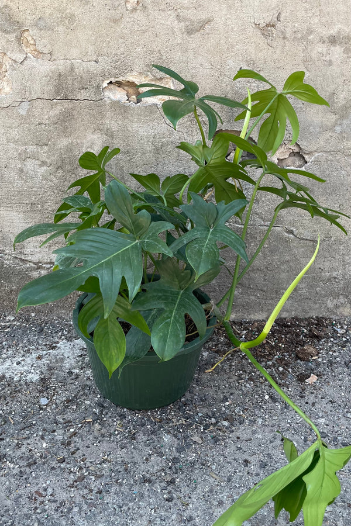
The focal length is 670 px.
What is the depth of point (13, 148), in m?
1.475
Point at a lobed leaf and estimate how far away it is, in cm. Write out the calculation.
Position in the image: (44, 231)
Endpoints: (14, 238), (80, 224)
Span in pixels = √((80 − 14)² + (238 − 224)²) = 67 px
Real span ≈ 11.6 cm
Distance = focal length × real span ÷ span in pixels = 670 × 11.6 ÷ 67 = 116.0 cm
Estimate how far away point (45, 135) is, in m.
1.461
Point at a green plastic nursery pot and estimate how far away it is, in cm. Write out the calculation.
Position in the image: (147, 371)
Endpoints: (94, 376), (196, 367)
Span in pixels = √((196 − 94)² + (376 − 367)²) = 102 px
Real span ≈ 19.6 cm
Distance = focal length × real span ÷ span in pixels = 670 × 19.6 ÷ 102 = 128.7 cm
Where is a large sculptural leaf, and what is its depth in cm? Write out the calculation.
Position in the image: (97, 263)
Endpoints: (19, 298), (171, 226)
Span in pixels = √((171 − 19)² + (298 − 226)²) = 168 px
Real span ≈ 25.6 cm
Distance = focal length × real span ÷ span in pixels = 670 × 25.6 ÷ 168 = 102.1 cm
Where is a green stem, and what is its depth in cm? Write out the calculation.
Position in the image: (238, 257)
Endpoints: (226, 319), (263, 170)
Span in pixels = √((263 − 226)² + (319 − 170)²) = 154 px
Real span ≈ 30.1 cm
Distance = focal length × real span ÷ span in pixels = 670 × 30.1 ÷ 154 = 131.0 cm
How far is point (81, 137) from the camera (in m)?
1.461
